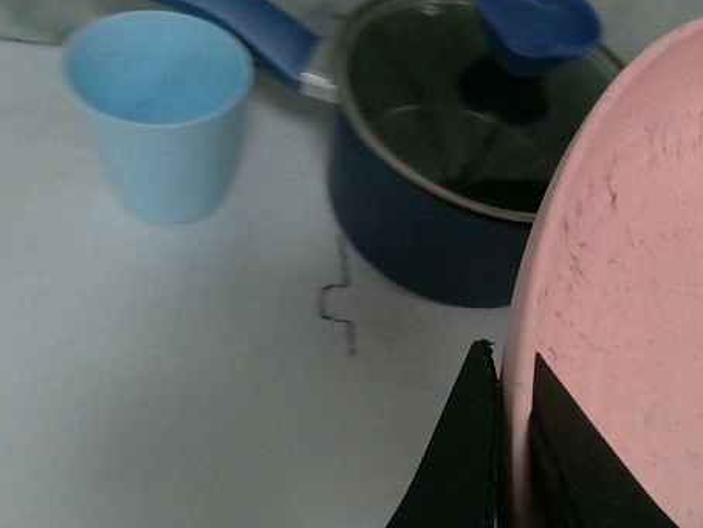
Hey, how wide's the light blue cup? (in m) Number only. 0.073
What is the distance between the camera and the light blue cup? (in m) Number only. 0.309
